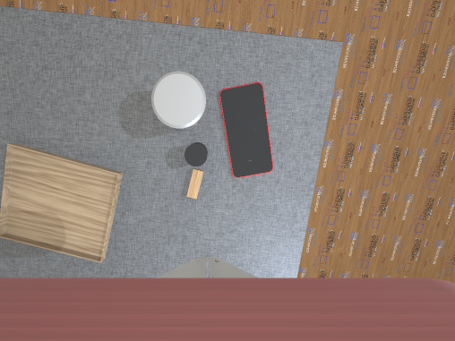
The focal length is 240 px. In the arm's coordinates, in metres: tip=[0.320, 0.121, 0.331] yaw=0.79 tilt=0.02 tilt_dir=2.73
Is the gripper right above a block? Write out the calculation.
Block: pixel (194, 183)
Spot straight below the gripper: (209, 166)
Offset right in the picture ≈ -0.026 m
Offset up in the picture ≈ -0.029 m
Picture right, in the arm's axes = (cos(yaw), sin(yaw)) = (cos(0.79), sin(0.79)) = (0.704, 0.710)
Picture up, in the arm's axes = (-sin(yaw), cos(yaw)) = (-0.710, 0.704)
Move = offset right × picture right + offset up × picture up = -0.026 × (0.704, 0.710) + (-0.029) × (-0.710, 0.704) = (0.002, -0.039) m
New position = tip + move = (0.320, 0.121) + (0.002, -0.039) = (0.322, 0.082) m
Length of the move = √(0.002² + (-0.039)²) = 0.039 m
Lined up (within 0.02 m)? 0.039 ≥ 0.02, so no
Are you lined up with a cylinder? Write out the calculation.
Cylinder: pixel (196, 154)
Spot straight below the gripper: (209, 166)
Offset right in the picture ≈ -0.020 m
Offset up in the picture ≈ 0.026 m
Picture right, in the arm's axes = (cos(yaw), sin(yaw)) = (cos(0.79), sin(0.79)) = (0.704, 0.710)
Picture up, in the arm's axes = (-sin(yaw), cos(yaw)) = (-0.710, 0.704)
Move = offset right × picture right + offset up × picture up = -0.020 × (0.704, 0.710) + 0.026 × (-0.710, 0.704) = (-0.033, 0.004) m
New position = tip + move = (0.320, 0.121) + (-0.033, 0.004) = (0.287, 0.125) m
Length of the move = √((-0.033)² + 0.004²) = 0.033 m
Lined up (within 0.02 m)? 0.033 ≥ 0.02, so no
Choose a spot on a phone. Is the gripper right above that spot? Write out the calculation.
Phone: pixel (246, 130)
Spot straight below the gripper: (209, 166)
Offset right in the picture ≈ 0.066 m
Offset up in the picture ≈ 0.065 m
Picture right, in the arm's axes = (cos(yaw), sin(yaw)) = (cos(0.79), sin(0.79)) = (0.704, 0.710)
Picture up, in the arm's axes = (-sin(yaw), cos(yaw)) = (-0.710, 0.704)
Move = offset right × picture right + offset up × picture up = 0.066 × (0.704, 0.710) + 0.065 × (-0.710, 0.704) = (0.000, 0.093) m
New position = tip + move = (0.320, 0.121) + (0.000, 0.093) = (0.320, 0.214) m
Length of the move = √(0.000² + 0.093²) = 0.093 m
Lined up (within 0.02 m)? 0.093 ≥ 0.02, so no
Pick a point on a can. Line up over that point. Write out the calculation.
Can: pixel (179, 100)
Spot straight below the gripper: (209, 166)
Offset right in the picture ≈ -0.040 m
Offset up in the picture ≈ 0.103 m
Picture right, in the arm's axes = (cos(yaw), sin(yaw)) = (cos(0.79), sin(0.79)) = (0.704, 0.710)
Picture up, in the arm's axes = (-sin(yaw), cos(yaw)) = (-0.710, 0.704)
Move = offset right × picture right + offset up × picture up = -0.040 × (0.704, 0.710) + 0.103 × (-0.710, 0.704) = (-0.101, 0.044) m
New position = tip + move = (0.320, 0.121) + (-0.101, 0.044) = (0.219, 0.165) m
Length of the move = √((-0.101)² + 0.044²) = 0.110 m
Already lined up (within 0.02 m)? 0.110 ≥ 0.02, so no
